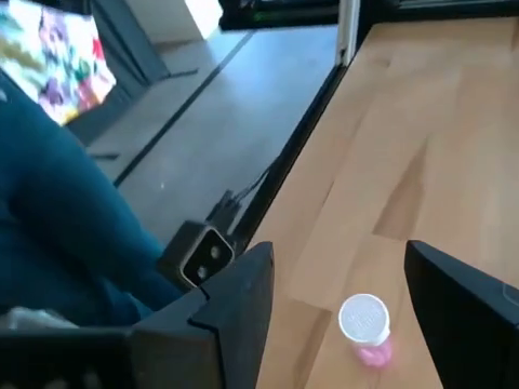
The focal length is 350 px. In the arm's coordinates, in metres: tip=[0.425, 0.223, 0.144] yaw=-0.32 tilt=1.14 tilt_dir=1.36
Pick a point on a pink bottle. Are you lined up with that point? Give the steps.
Pink bottle: at (367, 326)
Where the gripper would land, going straight down: (388, 386)
Gap right in the picture ≈ -0.004 m
Gap up in the picture ≈ 0.011 m
Picture right, in the arm's axes = (cos(yaw), sin(yaw)) = (cos(-0.32), sin(-0.32)) = (0.949, -0.315)
Picture up, in the arm's axes = (-sin(yaw), cos(yaw)) = (0.315, 0.949)
Move = gap right × picture right + gap up × picture up = -0.004 × (0.949, -0.315) + 0.011 × (0.315, 0.949) = (0.000, 0.012) m
Target = tip + move = (0.425, 0.223) + (0.000, 0.012) = (0.425, 0.235) m
Length of the move = √(0.000² + 0.012²) = 0.012 m
Lined up (within 0.02 m)? 0.012 < 0.02, so yes
